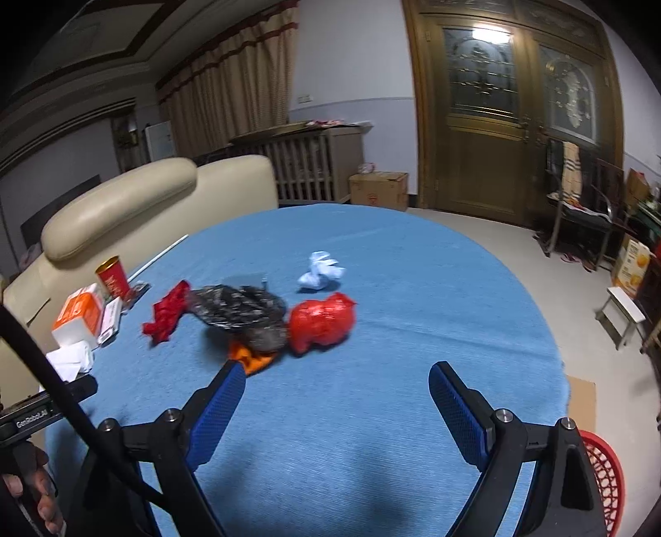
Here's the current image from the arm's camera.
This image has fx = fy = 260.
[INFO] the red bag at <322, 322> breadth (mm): 70
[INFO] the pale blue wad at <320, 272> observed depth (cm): 34
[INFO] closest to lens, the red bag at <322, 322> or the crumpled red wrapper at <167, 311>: red bag
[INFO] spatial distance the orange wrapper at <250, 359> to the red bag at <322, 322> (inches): 3
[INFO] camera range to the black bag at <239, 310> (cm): 22
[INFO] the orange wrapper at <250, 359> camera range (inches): 9
